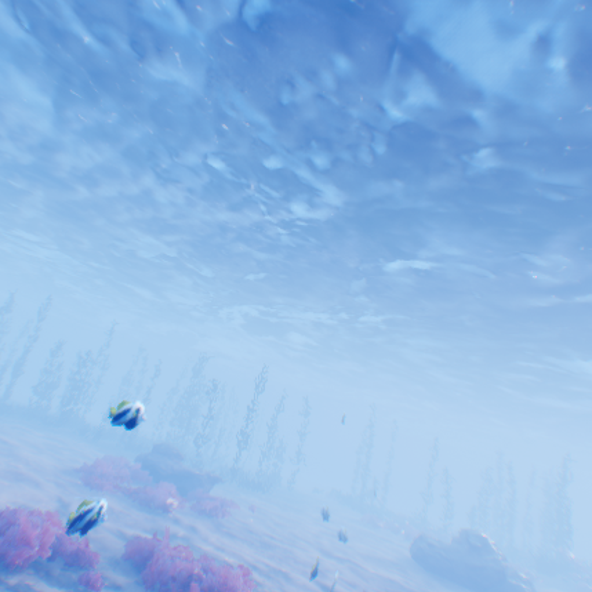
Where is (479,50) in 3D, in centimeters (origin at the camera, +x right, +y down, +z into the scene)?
(420, -572, 1013)

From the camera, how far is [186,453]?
127 feet

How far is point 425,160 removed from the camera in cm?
1426

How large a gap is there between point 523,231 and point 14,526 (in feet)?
57.3

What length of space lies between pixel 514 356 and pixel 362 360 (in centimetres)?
1612

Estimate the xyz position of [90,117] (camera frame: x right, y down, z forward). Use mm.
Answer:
(-8063, -7004, 16073)

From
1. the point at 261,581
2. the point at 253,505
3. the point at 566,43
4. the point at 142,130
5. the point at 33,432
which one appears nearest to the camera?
the point at 566,43

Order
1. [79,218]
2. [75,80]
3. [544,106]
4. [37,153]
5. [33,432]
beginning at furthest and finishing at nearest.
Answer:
[79,218], [33,432], [37,153], [75,80], [544,106]

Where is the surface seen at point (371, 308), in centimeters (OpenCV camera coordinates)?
(479, 63, 2940)

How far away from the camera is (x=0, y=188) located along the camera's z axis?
25279mm

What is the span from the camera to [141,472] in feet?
66.1

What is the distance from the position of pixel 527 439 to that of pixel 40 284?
67.5m

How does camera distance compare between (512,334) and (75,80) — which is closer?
(75,80)

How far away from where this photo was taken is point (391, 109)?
12455mm

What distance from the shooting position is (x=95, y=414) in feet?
187

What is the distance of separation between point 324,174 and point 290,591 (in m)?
12.8

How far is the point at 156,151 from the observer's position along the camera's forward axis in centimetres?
1727

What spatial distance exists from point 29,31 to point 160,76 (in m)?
4.24

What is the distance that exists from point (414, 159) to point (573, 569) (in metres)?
31.4

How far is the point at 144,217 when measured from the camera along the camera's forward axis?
2418 cm

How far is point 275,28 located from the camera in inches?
417

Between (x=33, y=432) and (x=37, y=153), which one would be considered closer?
(x=37, y=153)

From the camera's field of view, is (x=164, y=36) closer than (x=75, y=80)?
Yes
